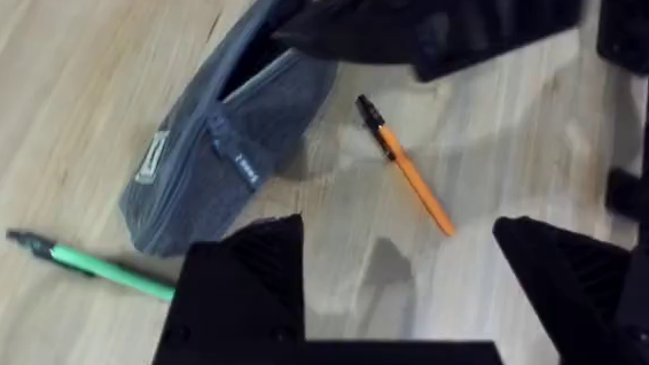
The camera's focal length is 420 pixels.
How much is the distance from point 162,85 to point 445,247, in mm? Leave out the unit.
275

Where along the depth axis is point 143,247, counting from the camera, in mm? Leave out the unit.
261

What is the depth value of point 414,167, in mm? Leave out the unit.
380

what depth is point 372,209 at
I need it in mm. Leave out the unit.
358

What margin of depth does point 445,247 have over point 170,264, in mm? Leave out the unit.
63

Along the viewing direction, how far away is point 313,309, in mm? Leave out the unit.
324

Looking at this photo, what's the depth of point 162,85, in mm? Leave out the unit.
338

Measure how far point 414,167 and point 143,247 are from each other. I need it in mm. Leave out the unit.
236

